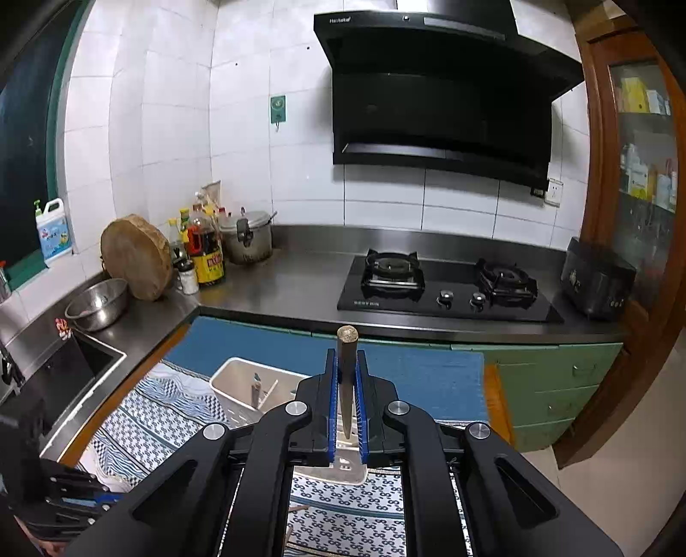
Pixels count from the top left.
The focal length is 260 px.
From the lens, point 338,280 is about ninety-one centimetres away.
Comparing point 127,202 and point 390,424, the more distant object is point 127,202.
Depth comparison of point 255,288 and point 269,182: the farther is point 269,182.
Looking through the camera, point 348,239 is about one hundred eleven centimetres away.
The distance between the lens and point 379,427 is seven centimetres.
